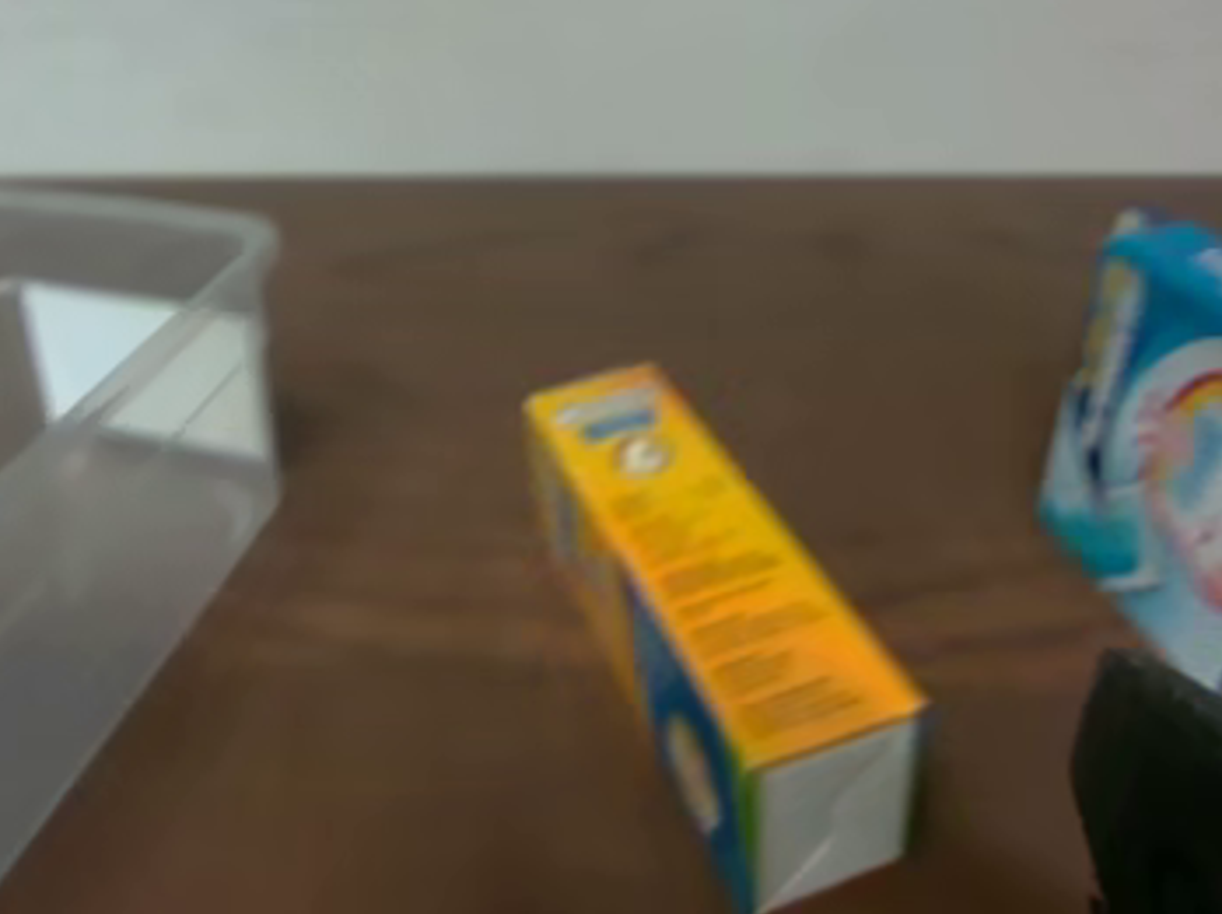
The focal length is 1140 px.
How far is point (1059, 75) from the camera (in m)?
0.56
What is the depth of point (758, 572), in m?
0.27
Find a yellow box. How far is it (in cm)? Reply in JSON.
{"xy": [782, 709], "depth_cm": 23.6}
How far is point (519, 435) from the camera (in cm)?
41.9
